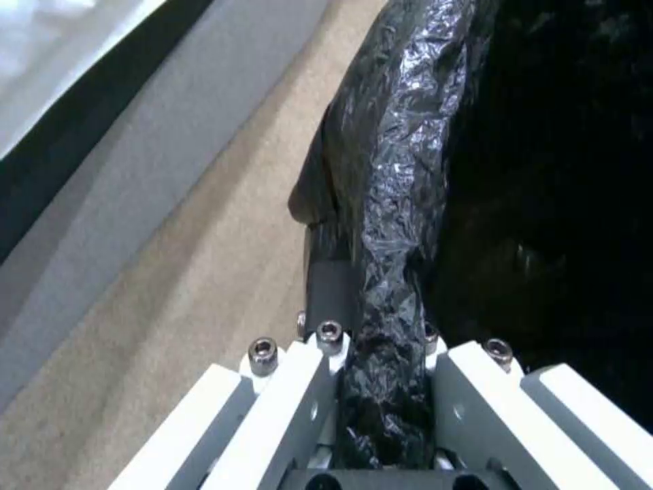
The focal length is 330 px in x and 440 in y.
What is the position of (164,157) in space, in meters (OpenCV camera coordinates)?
(-0.232, -0.096, 0.467)

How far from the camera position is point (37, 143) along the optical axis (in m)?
0.270

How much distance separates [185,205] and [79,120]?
0.787 feet

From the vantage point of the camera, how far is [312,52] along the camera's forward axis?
0.689 meters

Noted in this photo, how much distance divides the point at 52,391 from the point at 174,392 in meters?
0.159

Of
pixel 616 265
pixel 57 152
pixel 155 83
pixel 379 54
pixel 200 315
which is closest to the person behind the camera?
pixel 379 54

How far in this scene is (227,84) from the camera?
0.523 meters

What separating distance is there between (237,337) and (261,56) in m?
0.361

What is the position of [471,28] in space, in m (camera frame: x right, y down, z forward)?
(0.048, -0.056, 0.113)

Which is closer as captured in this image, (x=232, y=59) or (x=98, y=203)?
(x=98, y=203)

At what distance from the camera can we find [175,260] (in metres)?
0.501

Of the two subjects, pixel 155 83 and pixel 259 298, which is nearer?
pixel 155 83

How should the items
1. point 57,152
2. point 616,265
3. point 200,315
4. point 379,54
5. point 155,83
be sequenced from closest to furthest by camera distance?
point 379,54
point 616,265
point 57,152
point 155,83
point 200,315

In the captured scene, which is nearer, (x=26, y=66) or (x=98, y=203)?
(x=26, y=66)

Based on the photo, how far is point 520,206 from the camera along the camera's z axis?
20.7 cm

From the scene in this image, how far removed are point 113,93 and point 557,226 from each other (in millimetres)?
398

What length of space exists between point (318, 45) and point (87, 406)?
0.616 metres

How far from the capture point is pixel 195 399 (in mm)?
75

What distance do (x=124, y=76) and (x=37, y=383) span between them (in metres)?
0.329

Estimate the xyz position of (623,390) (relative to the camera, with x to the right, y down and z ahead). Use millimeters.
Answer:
(178, 64, 199)

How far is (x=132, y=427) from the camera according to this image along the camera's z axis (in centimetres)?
41.4

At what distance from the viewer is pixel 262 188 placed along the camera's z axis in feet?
1.822

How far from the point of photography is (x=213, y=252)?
50.9 centimetres
